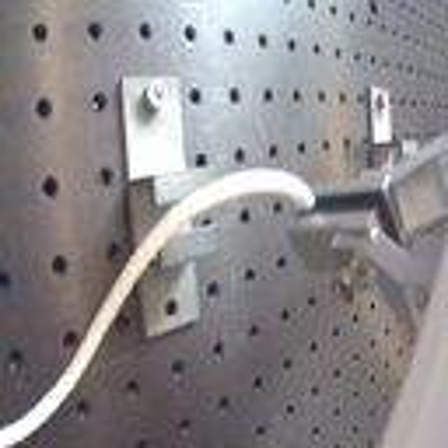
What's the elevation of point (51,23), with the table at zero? Measured up from the table, point (51,23) is at 0.0 centimetres.
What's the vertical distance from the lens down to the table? The camera is 14.8 centimetres above the table.
